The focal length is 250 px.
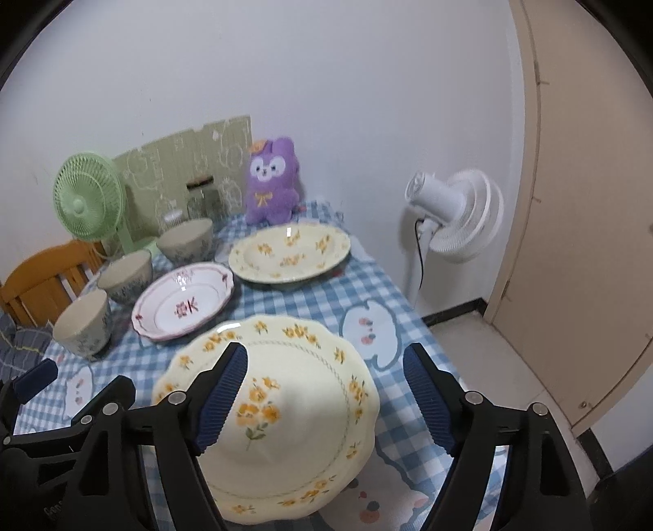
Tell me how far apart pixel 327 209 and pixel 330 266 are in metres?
0.33

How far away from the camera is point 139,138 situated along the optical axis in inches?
17.89

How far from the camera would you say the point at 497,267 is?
1.05 meters

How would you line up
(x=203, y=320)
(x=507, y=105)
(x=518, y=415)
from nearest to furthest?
(x=518, y=415), (x=203, y=320), (x=507, y=105)

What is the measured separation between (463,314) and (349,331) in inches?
47.96

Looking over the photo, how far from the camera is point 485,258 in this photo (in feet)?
3.41

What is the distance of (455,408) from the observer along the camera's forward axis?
2.63 inches

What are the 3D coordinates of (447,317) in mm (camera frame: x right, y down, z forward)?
(648, 196, 1214)

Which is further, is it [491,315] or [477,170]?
[491,315]

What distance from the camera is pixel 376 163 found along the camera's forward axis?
68.1 cm

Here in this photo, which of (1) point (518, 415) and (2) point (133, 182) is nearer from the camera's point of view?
(1) point (518, 415)

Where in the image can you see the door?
(571, 204)

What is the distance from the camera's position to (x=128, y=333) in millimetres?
308

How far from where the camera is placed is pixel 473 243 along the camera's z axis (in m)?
0.55

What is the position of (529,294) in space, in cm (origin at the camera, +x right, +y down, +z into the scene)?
(93.5, 6.3, 86.7)

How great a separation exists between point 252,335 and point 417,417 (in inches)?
7.56

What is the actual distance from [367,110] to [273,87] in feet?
0.87

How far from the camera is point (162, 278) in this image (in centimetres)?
37.2
